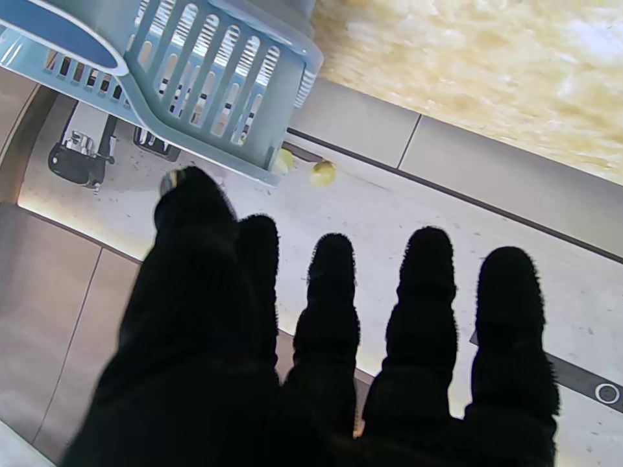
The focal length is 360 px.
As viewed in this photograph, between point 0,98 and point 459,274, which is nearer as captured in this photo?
point 459,274

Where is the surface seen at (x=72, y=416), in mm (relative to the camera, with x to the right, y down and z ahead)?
(-492, 378, 747)

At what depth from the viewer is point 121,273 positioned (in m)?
0.697

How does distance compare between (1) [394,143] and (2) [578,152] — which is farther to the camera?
(1) [394,143]

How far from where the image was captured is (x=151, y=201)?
0.674 m

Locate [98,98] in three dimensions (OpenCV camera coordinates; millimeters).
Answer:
(-319, -204, 557)

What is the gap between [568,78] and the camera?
304 millimetres

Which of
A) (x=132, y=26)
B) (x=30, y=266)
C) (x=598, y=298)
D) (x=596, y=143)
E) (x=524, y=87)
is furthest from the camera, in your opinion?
(x=30, y=266)

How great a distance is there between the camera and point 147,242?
0.684 metres

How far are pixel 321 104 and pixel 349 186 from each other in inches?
5.71

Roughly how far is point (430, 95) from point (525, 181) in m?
0.206

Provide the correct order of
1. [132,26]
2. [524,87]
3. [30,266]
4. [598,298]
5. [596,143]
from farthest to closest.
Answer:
1. [30,266]
2. [598,298]
3. [596,143]
4. [524,87]
5. [132,26]

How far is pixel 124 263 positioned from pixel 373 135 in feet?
1.699

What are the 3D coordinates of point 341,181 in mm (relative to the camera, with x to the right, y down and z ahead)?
(50, -87, 592)

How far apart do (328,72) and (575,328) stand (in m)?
0.550

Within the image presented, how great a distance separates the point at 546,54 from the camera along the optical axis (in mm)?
288

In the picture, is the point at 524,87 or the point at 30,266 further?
the point at 30,266

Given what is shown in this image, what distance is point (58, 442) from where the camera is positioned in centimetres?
75.7

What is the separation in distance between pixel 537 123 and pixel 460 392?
0.417 meters

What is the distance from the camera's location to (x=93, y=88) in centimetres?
56.1

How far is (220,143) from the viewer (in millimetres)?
340

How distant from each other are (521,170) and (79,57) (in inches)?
22.16

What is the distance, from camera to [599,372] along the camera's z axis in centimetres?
50.6
